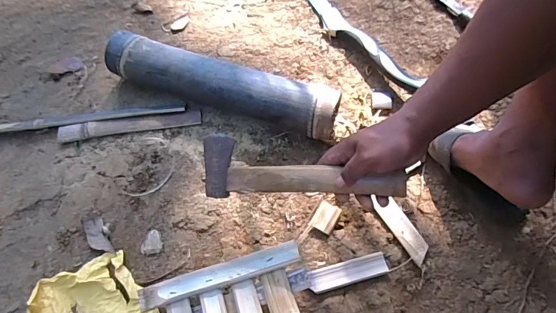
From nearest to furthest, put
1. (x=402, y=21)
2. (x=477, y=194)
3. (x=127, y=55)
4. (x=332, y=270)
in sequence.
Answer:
(x=332, y=270) → (x=477, y=194) → (x=127, y=55) → (x=402, y=21)

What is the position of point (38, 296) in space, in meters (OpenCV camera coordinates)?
(-0.368, 0.215, 0.565)

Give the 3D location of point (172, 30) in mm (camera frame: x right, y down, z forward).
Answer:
(-257, -305, 877)

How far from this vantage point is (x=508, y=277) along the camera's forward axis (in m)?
0.57

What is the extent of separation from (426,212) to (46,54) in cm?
88.4

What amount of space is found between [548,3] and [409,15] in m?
0.57

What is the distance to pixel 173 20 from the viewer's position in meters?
0.90

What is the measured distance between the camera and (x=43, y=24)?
88.8 centimetres

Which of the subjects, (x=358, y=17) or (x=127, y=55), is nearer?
(x=127, y=55)

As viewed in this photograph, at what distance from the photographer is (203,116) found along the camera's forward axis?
73.9 cm

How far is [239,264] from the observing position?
0.53 metres

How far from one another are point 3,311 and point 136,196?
25.2cm

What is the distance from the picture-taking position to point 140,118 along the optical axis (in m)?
0.72

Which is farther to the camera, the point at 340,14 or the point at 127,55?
the point at 340,14

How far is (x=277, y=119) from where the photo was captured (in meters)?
0.67

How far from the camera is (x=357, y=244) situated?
0.61m

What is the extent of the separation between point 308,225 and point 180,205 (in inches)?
8.80

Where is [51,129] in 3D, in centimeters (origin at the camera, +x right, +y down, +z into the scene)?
(-44.8, -5.4, 71.5)

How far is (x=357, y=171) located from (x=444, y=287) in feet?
0.90

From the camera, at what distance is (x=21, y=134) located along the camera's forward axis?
718mm

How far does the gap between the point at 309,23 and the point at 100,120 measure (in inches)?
20.13

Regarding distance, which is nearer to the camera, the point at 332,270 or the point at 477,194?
the point at 332,270

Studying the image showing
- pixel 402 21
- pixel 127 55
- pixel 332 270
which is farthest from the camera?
pixel 402 21
